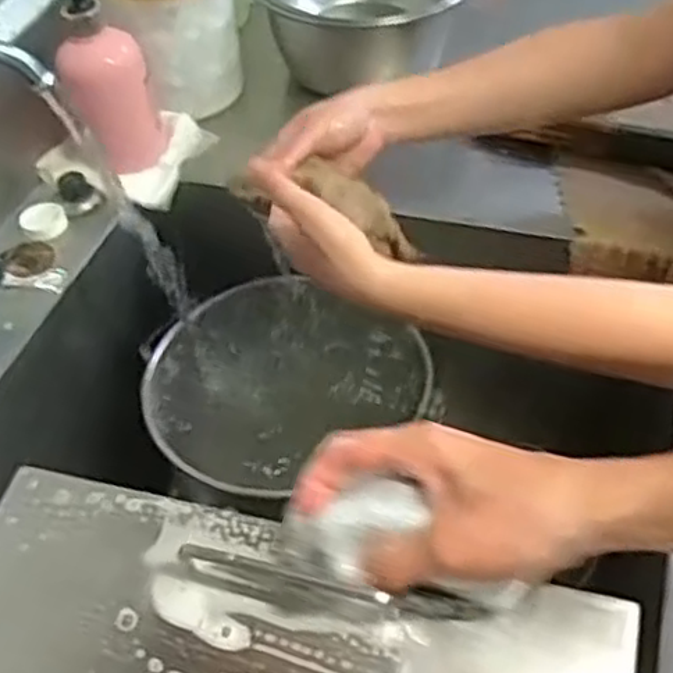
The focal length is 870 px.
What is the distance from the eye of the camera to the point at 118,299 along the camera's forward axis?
86.9 centimetres

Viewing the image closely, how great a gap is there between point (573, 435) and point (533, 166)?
0.32m

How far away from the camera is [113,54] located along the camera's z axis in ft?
2.61

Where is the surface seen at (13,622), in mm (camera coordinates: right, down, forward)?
(-162, 143, 436)

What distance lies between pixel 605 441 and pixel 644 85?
0.41m

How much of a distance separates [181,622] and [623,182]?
23.09 inches

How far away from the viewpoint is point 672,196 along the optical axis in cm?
79.1

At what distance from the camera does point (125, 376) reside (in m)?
0.88

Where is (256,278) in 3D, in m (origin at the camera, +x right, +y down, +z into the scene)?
(-0.080, -0.058, 0.867)

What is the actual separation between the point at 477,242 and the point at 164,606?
467 mm

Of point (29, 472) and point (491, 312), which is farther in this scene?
point (491, 312)

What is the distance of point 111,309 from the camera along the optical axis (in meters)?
0.87

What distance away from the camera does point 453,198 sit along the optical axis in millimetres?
817

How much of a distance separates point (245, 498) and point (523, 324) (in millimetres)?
292

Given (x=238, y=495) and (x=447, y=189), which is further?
(x=447, y=189)

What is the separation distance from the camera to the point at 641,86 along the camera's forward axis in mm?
713

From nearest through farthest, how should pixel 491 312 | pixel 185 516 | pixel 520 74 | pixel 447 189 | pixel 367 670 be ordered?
pixel 367 670 → pixel 185 516 → pixel 491 312 → pixel 520 74 → pixel 447 189

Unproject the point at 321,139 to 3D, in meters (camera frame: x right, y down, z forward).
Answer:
(-0.012, -0.157, 0.692)

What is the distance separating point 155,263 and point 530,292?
321mm

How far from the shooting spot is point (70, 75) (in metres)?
0.79

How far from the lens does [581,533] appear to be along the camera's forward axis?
387 millimetres

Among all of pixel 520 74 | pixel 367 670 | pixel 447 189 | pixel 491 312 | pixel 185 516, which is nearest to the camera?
pixel 367 670

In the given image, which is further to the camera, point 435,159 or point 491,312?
point 435,159
